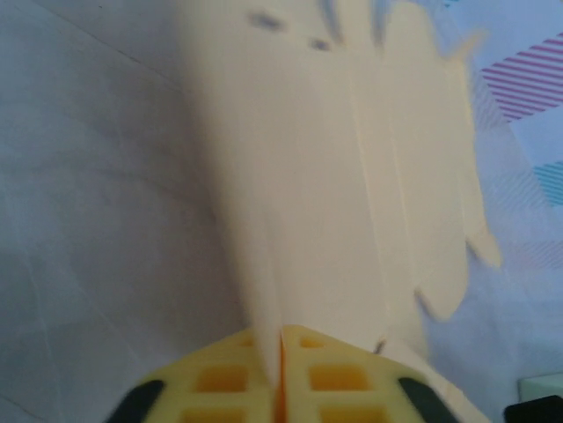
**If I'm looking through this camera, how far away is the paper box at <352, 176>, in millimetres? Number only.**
202

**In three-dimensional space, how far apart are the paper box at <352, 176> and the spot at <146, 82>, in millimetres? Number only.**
120

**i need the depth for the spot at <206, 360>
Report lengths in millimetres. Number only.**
71

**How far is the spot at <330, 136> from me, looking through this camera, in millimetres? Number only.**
195

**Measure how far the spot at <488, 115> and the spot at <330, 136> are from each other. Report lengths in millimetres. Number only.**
284

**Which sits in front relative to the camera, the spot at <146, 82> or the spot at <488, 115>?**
spot at <146, 82>

